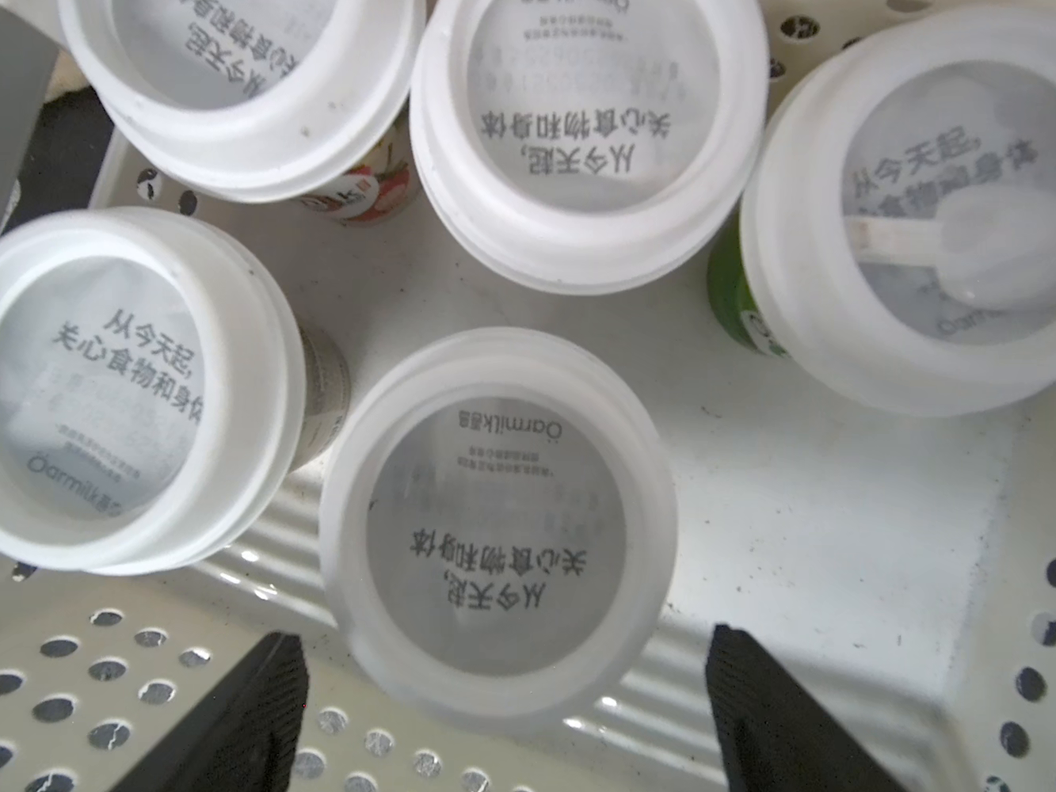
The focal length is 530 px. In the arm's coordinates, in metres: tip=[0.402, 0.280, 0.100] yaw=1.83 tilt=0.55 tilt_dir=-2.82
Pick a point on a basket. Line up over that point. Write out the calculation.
Basket: at (99, 695)
Spot straight below the gripper: (511, 652)
Offset right in the image: about -0.105 m
Offset up in the image: about -0.027 m
Image right, in the arm's axes = (cos(yaw), sin(yaw)) = (cos(1.83), sin(1.83)) = (-0.256, 0.967)
Image up, in the arm's axes = (-sin(yaw), cos(yaw)) = (-0.967, -0.256)
Move = offset right * image right + offset up * image up = -0.105 * (-0.256, 0.967) + (-0.027) * (-0.967, -0.256) = (0.053, -0.095) m
New position = tip + move = (0.402, 0.280) + (0.053, -0.095) = (0.455, 0.185) m
Length of the move = sqrt(0.053^2 + (-0.095)^2) = 0.109 m
Lined up already (within 0.02 m)? 0.109 >= 0.02, so no
